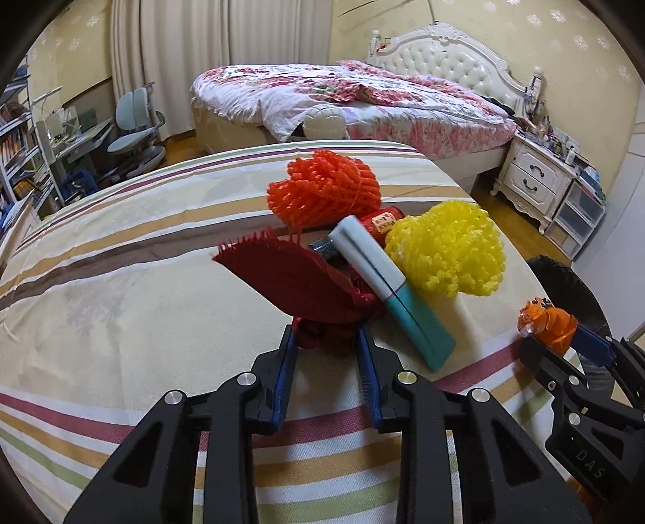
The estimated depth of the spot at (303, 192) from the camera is 15.1 centimeters.
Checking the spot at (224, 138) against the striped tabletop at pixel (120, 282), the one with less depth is the striped tabletop at pixel (120, 282).
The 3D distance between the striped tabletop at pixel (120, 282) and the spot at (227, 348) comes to 11.1 centimeters.
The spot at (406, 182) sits 24.0 centimeters from the camera.
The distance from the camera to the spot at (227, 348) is 11.8 centimeters.
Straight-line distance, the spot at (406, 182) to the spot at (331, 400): 22.1 centimeters.
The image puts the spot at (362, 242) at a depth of 11.2 centimeters.
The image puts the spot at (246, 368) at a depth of 11.2 centimeters.
